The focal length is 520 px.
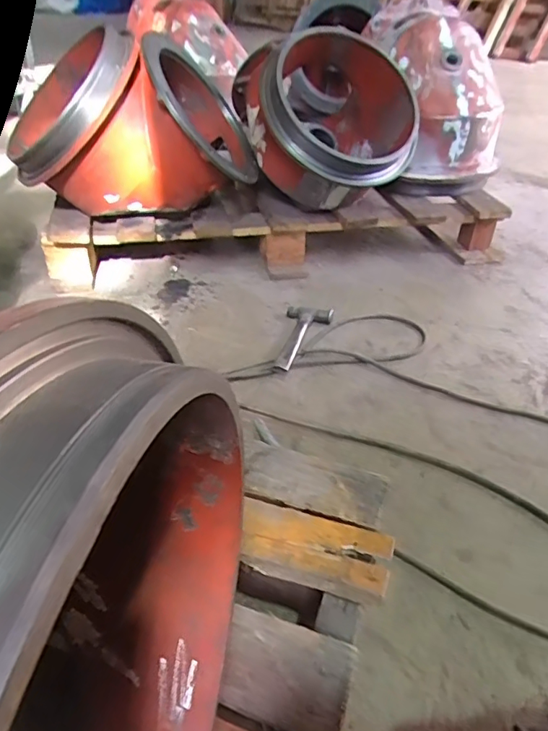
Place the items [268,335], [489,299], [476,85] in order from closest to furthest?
[268,335]
[489,299]
[476,85]

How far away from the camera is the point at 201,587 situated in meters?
0.373

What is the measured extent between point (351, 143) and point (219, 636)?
124.2cm

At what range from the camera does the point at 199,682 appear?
35.5cm

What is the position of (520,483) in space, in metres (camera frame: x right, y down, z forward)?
(0.336, 0.161, 0.720)

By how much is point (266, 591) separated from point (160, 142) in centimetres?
86.8

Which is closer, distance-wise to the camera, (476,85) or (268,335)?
(268,335)

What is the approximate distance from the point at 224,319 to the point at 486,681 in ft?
2.377

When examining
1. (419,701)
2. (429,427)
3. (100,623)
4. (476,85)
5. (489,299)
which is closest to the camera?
(100,623)

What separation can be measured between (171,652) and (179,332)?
71.4cm

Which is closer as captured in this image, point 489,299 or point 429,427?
point 429,427

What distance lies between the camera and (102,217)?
1113 millimetres

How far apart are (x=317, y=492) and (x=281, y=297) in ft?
2.075

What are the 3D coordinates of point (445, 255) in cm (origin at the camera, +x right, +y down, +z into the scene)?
(40.8, -26.2, 125.9)

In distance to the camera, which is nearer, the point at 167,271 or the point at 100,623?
the point at 100,623

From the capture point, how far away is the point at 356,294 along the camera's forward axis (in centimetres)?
115.0

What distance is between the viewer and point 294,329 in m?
0.997

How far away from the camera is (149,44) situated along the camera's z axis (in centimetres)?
106.2

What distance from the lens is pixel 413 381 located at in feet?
2.927

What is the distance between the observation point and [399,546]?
0.637m

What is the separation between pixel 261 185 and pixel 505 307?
0.607 metres

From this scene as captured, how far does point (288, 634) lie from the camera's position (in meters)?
0.453

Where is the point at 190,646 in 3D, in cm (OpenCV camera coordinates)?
(-5.8, 19.7, 36.5)
